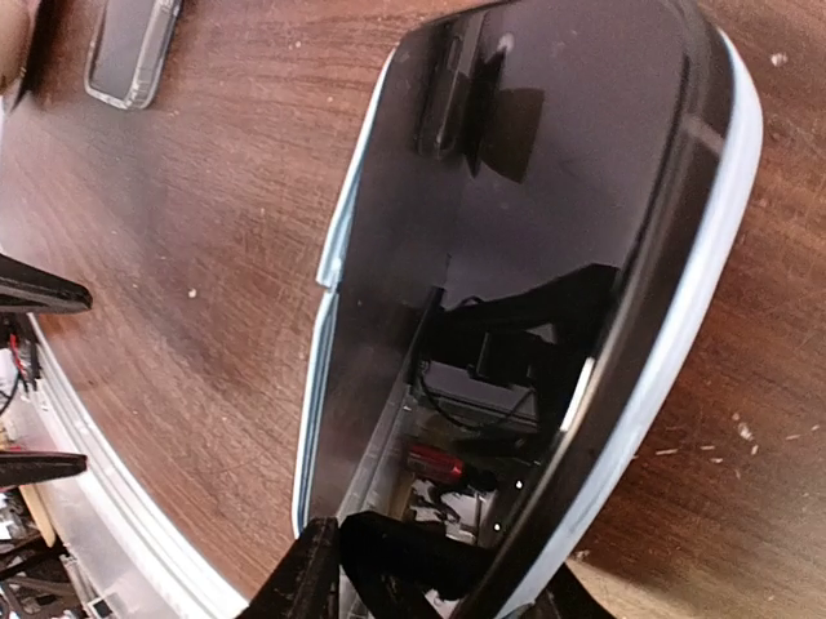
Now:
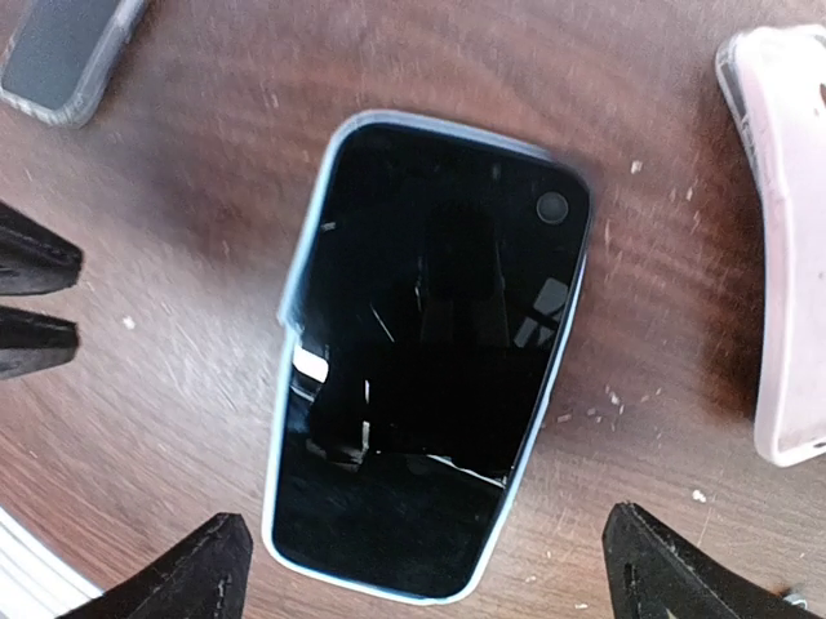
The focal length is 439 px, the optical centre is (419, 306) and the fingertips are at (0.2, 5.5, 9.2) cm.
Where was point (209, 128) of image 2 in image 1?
[243, 87]
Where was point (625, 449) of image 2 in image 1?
[752, 508]
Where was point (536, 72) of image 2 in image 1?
out of view
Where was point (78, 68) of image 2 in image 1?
[134, 56]
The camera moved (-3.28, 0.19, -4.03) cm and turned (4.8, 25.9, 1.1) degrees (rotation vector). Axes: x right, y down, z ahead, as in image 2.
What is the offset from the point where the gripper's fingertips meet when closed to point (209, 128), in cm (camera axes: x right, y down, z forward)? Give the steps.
Same point in image 1: (243, 87)
Lens distortion: noticeable, but triangulation still works here
Corrected for the turn = (243, 87) rotated by (-4.8, -25.9, -1.1) degrees = (-52, 68)
Shift in x = -52 − 209 = -261 px
Pixels from centre = -52 − 419 = -471 px
Depth = (focal length × move right − pixels from centre × move ahead) / shift = (439 × (-3.28) − (-471) × (-4.03)) / (-261) = (-1439.92 − 1898.13) / (-261) = -3338.05 / (-261) = 12.8 cm
Right of the camera ≈ -7.1 cm
Down from the camera ≈ -6.0 cm
Offset = (right, down, depth) − fingertips = (-7.1, -6.0, 12.8) − (0.2, 5.5, 9.2) = (-7.3, -11.5, 3.6) cm
Between the fingers? no
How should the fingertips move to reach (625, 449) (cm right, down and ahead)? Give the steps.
Same point in image 1: (752, 508)
Lens distortion: too large to triangulate
Depth ≈ 13.3 cm
Right of the camera ≈ 7.0 cm
Down from the camera ≈ 4.9 cm
Offset = (right, down, depth) − fingertips = (7.0, 4.9, 13.3) − (0.2, 5.5, 9.2) = (6.8, -0.6, 4.1) cm
Between the fingers? no
